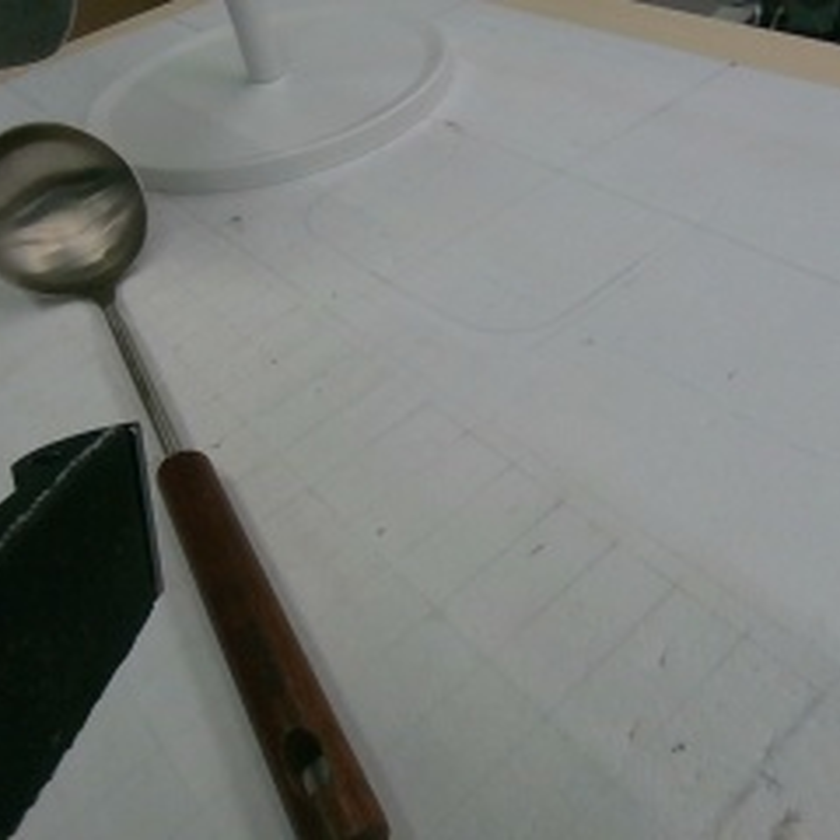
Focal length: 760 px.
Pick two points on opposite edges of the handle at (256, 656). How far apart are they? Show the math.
Real span ≈ 1.6 cm
Opposite edges: (231, 669), (294, 638)
Span in the image = sqrt((294 - 231)^2 + (669 - 638)^2) = 70 px
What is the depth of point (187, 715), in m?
0.19
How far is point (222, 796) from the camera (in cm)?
17.2
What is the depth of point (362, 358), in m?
0.27
